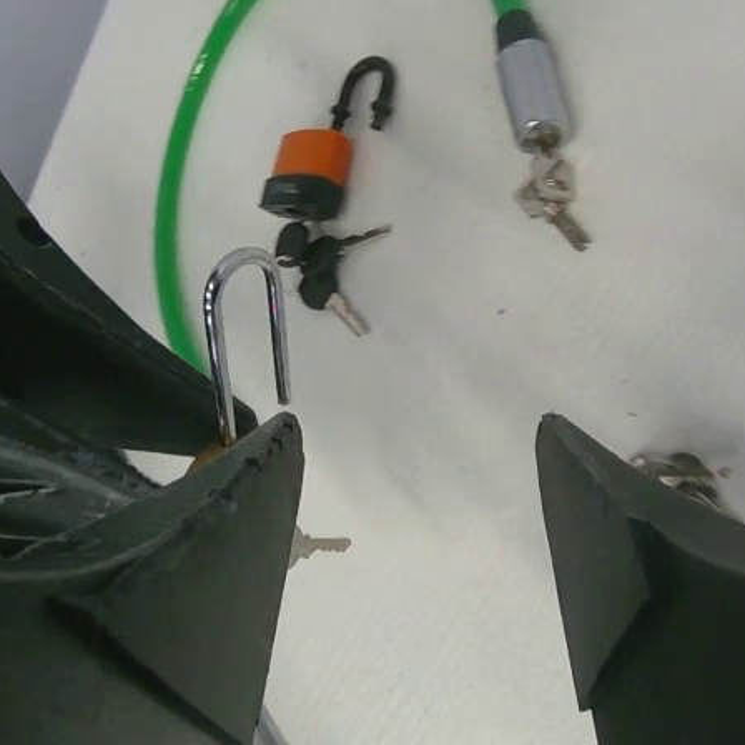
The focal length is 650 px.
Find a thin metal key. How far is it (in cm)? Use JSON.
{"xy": [318, 288], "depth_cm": 32.4}
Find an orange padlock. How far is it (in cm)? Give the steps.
Location: (303, 188)
Edge pixels: (288, 216), (373, 58)
Size in pixels = sqrt((373 - 288)^2 + (216 - 58)^2) = 179 px
Actual size ≈ 9.0 cm
Depth = focal length * actual size / size in pixels = 650 * 9.0 / 179 = 32.7 cm
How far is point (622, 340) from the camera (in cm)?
23.3
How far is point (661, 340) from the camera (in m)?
0.225
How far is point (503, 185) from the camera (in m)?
0.273
